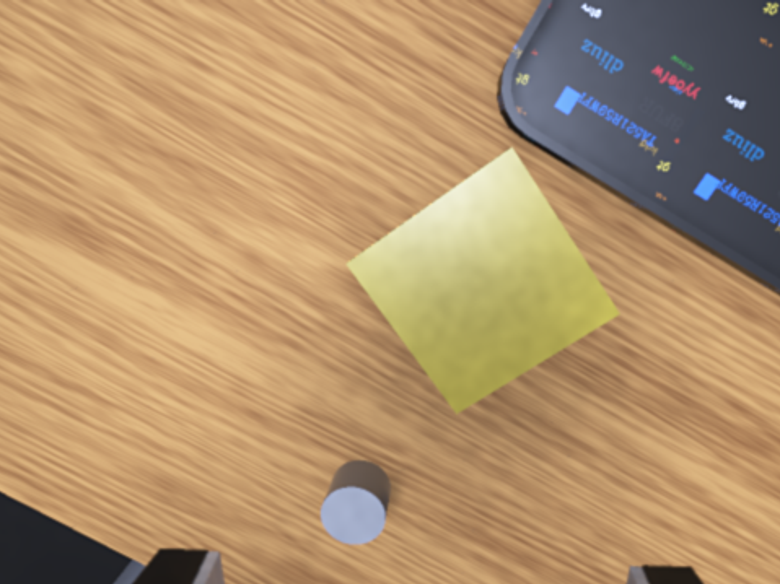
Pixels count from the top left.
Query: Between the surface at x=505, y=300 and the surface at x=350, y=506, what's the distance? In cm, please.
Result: 13 cm
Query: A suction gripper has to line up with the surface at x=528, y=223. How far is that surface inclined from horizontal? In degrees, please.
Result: 0°
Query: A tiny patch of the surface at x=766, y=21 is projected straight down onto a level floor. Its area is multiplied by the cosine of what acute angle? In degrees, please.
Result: 0°
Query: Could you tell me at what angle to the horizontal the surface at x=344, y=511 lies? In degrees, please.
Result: 0°
